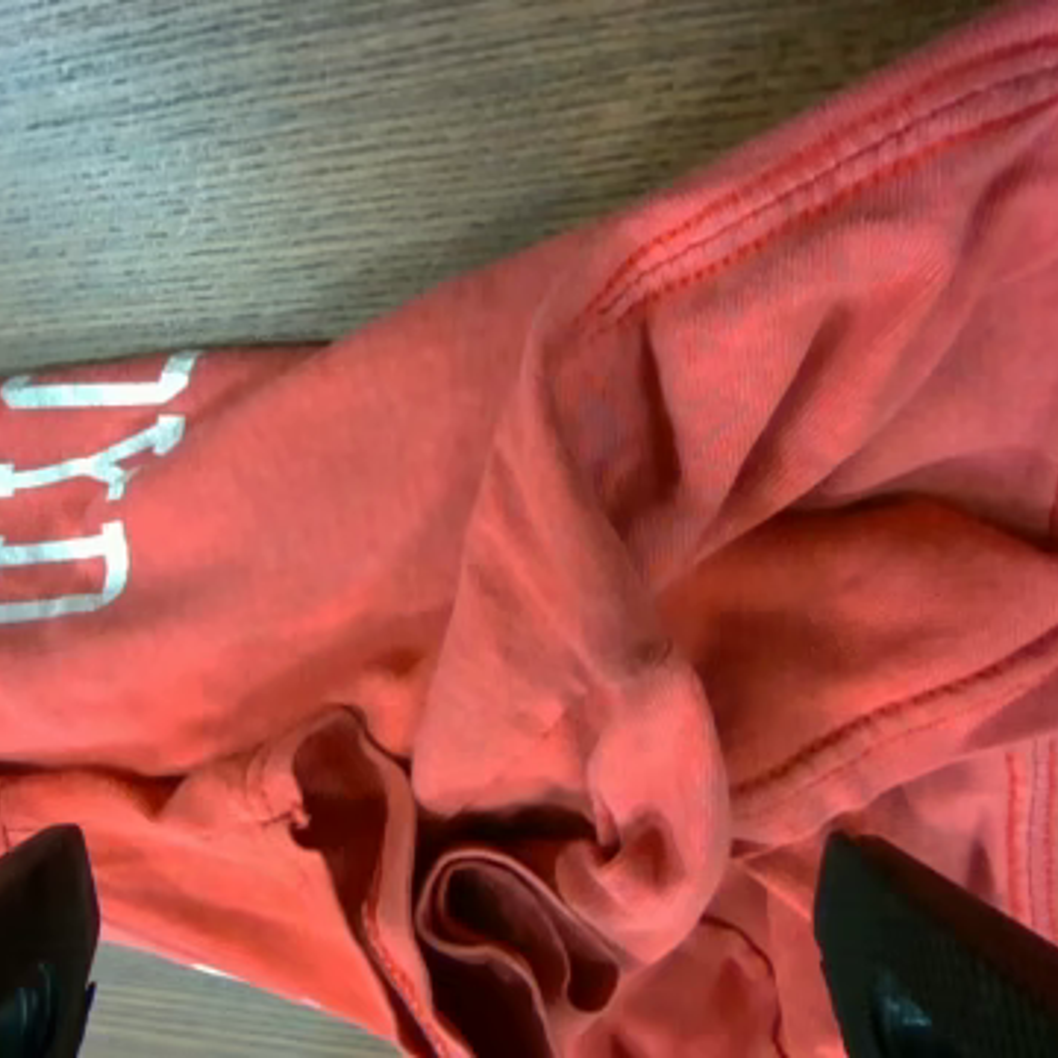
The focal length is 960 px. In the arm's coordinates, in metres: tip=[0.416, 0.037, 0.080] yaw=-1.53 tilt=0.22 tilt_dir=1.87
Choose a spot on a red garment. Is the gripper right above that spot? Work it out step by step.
Red garment: pixel (548, 598)
Spot straight below the gripper: (556, 588)
Error right in the picture: about -0.001 m
Error up in the picture: about -0.003 m
Picture right, in the arm's axes = (cos(yaw), sin(yaw)) = (cos(-1.53), sin(-1.53)) = (0.041, -0.999)
Picture up, in the arm's axes = (-sin(yaw), cos(yaw)) = (0.999, 0.041)
Move = error right * picture right + error up * picture up = -0.001 * (0.041, -0.999) + (-0.003) * (0.999, 0.041) = (-0.003, 0.001) m
New position = tip + move = (0.416, 0.037) + (-0.003, 0.001) = (0.413, 0.038) m
Length of the move = sqrt((-0.003)^2 + 0.001^2) = 0.003 m
Lined up (within 0.02 m)? 0.003 < 0.02, so yes
